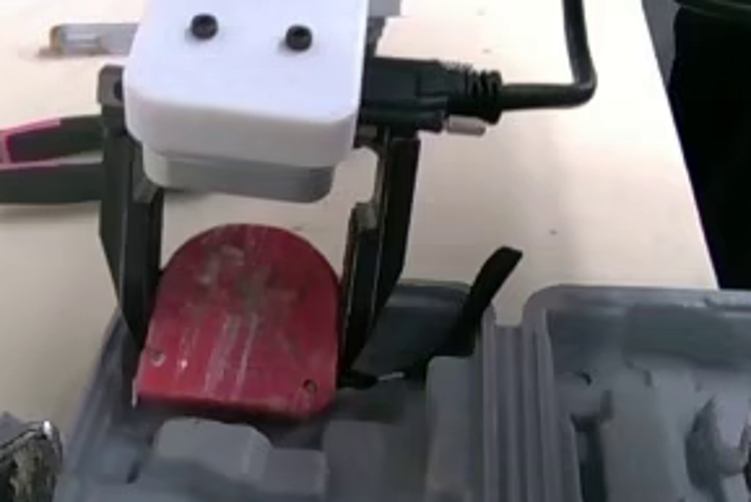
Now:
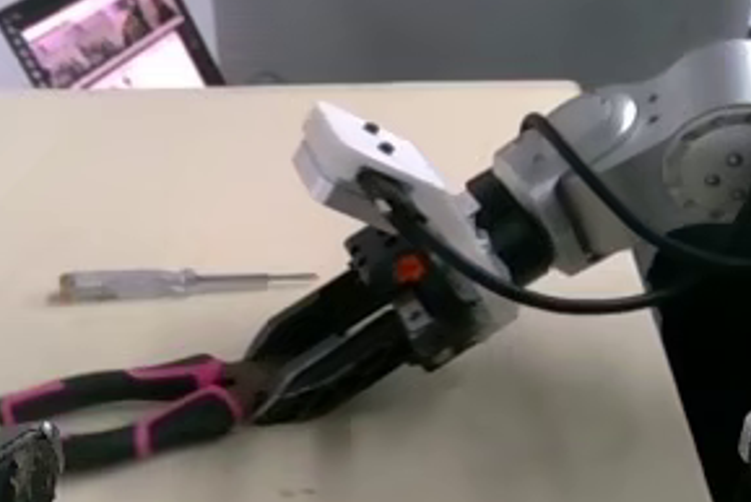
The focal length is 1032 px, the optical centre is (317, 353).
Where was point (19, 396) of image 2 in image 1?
[13, 132]
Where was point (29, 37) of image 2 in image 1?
out of view
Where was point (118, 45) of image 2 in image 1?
out of view
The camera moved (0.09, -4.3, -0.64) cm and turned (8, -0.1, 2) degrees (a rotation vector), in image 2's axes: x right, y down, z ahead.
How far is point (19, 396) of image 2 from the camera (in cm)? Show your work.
Match in image 1: (13, 132)
Lens distortion: small
Corrected for the turn = (13, 132) rotated by (-8, 0.1, -2) degrees = (16, 290)
Parallax in y = 290 - 396 = -106 px
Pixels from centre = 290 - 353 = -63 px
Depth = (focal length * move down - pixels from centre * move ahead) / parallax = (1032 * (-4.3) - (-63) * (-0.64)) / (-106) = (-4437.6 - 40.32) / (-106) = -4477.92 / (-106) = 42.2 cm
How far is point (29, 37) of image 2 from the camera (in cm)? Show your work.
Match in image 1: out of view, so can't triangulate
Depth ≈ 91.4 cm
